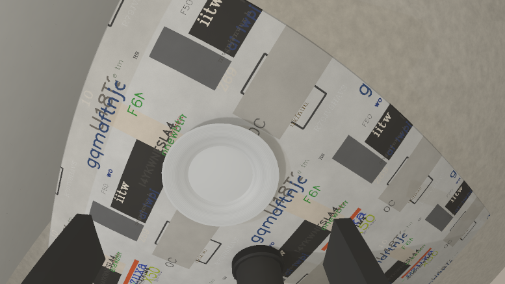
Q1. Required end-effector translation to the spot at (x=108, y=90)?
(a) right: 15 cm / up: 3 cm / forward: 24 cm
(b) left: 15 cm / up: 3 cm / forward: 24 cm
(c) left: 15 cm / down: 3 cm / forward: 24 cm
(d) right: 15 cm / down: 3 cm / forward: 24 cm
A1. (b) left: 15 cm / up: 3 cm / forward: 24 cm

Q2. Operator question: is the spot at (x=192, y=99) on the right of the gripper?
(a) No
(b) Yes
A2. (a) No

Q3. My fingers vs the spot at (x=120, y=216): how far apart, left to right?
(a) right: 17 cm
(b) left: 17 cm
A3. (b) left: 17 cm

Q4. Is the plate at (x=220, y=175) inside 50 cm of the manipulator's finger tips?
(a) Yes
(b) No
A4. (a) Yes

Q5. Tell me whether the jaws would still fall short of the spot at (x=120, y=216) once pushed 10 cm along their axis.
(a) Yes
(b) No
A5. (a) Yes

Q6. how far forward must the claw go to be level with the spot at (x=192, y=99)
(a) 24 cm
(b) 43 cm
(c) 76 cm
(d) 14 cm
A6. (a) 24 cm

